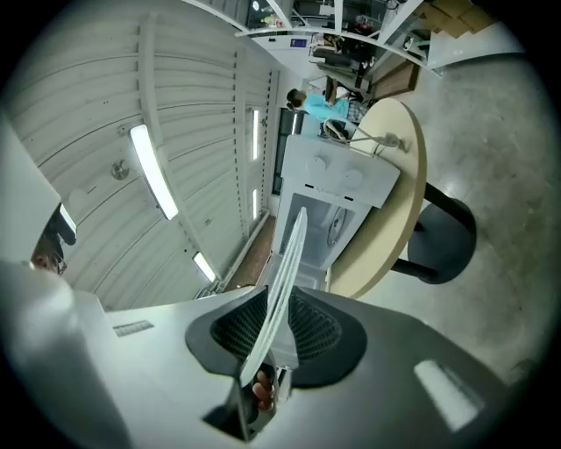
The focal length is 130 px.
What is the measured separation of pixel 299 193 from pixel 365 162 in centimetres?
18.5

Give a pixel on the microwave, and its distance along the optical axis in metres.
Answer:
(337, 188), 0.288 metres

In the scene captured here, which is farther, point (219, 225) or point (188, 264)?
point (219, 225)

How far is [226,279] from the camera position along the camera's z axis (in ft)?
13.951

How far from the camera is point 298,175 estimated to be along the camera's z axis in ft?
1.000

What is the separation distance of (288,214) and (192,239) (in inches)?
116.71

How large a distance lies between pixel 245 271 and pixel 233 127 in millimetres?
4465

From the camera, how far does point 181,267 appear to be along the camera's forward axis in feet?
8.320

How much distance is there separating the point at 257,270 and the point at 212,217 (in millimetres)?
2526

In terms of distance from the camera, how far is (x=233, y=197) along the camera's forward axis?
153.32 inches

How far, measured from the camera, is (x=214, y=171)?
2695mm

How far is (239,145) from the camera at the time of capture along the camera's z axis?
306.7cm

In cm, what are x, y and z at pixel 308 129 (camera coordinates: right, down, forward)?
(105.5, -331.7, 402.7)

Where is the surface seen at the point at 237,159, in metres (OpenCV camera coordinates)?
(-1.120, -1.763, 3.330)

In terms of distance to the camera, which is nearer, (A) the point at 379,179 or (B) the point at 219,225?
(A) the point at 379,179

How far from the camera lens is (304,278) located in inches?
19.80

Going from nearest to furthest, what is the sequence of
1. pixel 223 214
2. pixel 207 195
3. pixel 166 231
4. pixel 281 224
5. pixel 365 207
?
pixel 365 207
pixel 281 224
pixel 166 231
pixel 207 195
pixel 223 214

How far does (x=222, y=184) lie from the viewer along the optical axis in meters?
3.141
